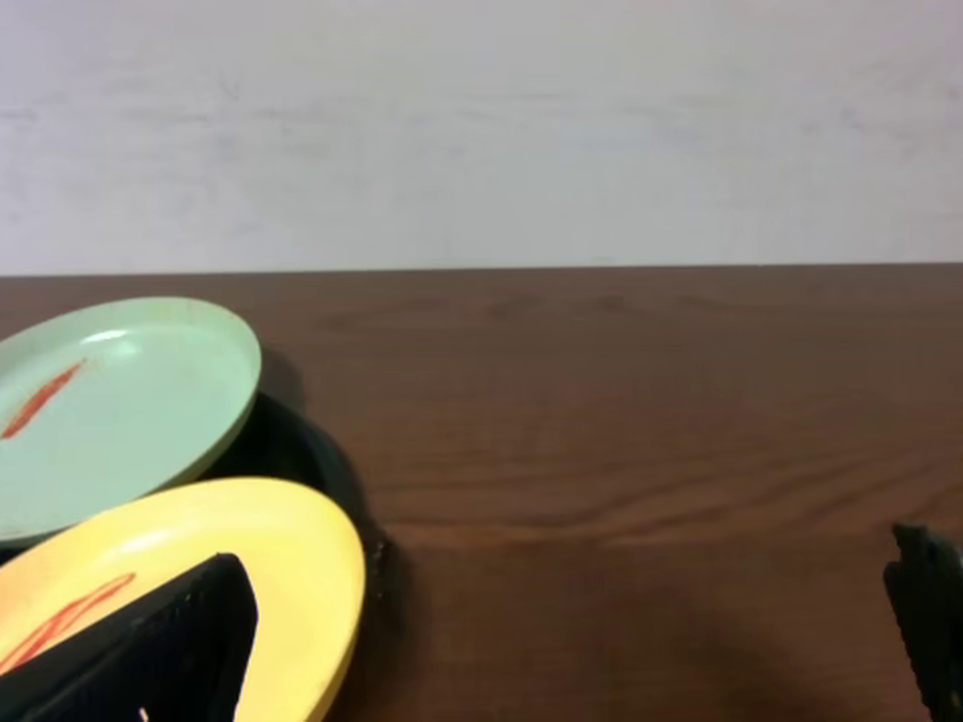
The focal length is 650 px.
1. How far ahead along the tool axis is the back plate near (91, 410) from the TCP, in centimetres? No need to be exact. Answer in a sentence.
For the fingertips to be even with the back plate near (91, 410), the arm must advance 27 centimeters.
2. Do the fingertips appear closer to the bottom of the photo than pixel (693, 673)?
No.
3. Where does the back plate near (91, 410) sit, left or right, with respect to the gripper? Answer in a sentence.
To grasp the back plate near (91, 410), the jaws have to slide left.
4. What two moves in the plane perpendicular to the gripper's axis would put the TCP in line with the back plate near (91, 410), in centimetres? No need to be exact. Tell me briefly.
You'd move 28 centimeters to the left and 12 centimeters down.
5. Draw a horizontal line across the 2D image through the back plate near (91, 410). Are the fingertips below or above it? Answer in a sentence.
The fingertips appear below the back plate near (91, 410) in the 2D image.
